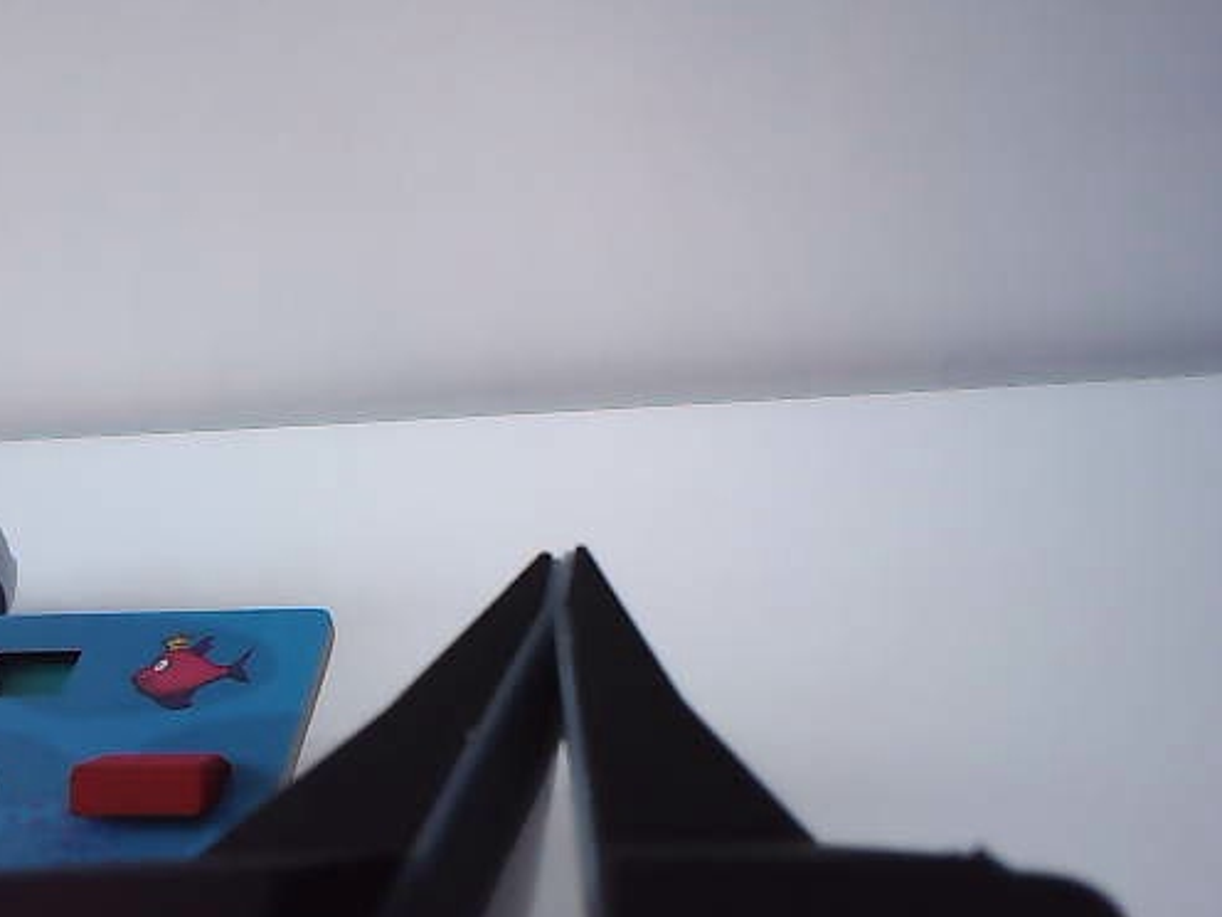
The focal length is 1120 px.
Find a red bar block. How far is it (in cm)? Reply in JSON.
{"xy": [151, 785], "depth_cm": 26.0}
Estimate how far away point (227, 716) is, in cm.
28.3
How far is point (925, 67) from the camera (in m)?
0.528
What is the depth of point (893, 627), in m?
0.403
